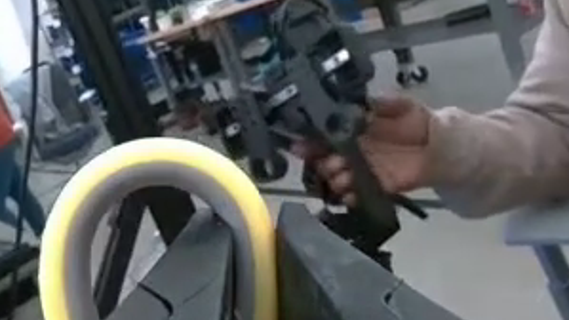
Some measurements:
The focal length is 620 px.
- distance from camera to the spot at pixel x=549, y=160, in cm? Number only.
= 70.3
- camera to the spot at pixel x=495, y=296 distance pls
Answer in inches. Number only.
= 80.6
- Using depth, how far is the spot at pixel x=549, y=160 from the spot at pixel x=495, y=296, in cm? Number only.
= 145.2
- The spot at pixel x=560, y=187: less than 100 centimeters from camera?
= Yes.
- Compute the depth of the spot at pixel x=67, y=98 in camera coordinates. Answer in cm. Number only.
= 479.7
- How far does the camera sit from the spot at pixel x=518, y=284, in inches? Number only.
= 81.8
